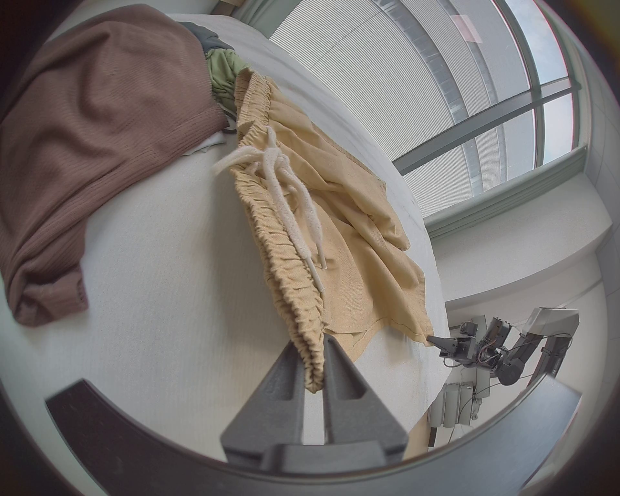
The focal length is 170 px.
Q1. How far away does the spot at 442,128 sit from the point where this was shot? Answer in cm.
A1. 93 centimetres

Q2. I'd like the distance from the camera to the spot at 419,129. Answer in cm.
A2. 99 centimetres

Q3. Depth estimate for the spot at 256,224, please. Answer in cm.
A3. 9 centimetres

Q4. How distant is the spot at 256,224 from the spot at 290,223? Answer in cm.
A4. 2 centimetres

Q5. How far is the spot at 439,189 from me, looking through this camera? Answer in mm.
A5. 1309 millimetres

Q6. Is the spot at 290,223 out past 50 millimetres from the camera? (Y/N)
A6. Y

